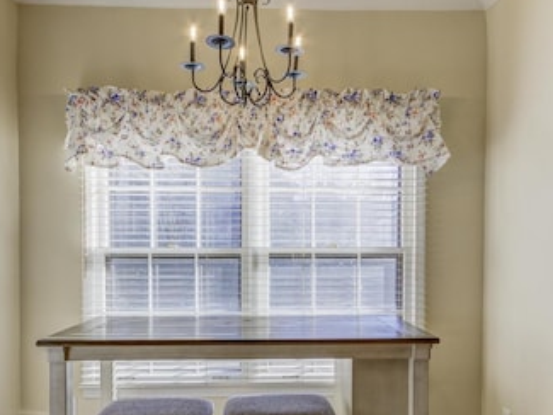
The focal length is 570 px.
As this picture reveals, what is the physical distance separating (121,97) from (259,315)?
1402mm

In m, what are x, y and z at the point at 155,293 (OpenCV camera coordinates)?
(-0.69, 0.50, 3.24)

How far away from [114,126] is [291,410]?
180 cm

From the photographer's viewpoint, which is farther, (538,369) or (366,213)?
(366,213)

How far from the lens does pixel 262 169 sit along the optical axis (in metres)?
3.29

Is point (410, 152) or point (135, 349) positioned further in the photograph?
point (410, 152)

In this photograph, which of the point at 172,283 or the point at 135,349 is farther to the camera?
the point at 172,283

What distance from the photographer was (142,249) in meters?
3.25

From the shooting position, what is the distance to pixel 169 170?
129 inches

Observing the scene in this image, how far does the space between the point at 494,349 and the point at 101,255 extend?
7.43 feet

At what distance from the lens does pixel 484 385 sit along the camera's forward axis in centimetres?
319

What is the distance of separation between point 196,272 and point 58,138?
1.07 meters

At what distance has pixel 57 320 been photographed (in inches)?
126

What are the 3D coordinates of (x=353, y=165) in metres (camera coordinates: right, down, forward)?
(0.43, -0.22, 3.21)

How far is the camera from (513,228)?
2893 millimetres

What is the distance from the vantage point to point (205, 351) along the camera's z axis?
2.18 meters

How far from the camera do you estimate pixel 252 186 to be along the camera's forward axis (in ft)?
10.8

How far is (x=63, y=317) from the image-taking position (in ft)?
10.5

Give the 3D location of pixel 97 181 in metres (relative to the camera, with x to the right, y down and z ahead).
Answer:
(-1.01, -0.14, 3.26)

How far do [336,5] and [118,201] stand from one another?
5.40 feet

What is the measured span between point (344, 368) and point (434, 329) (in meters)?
0.94
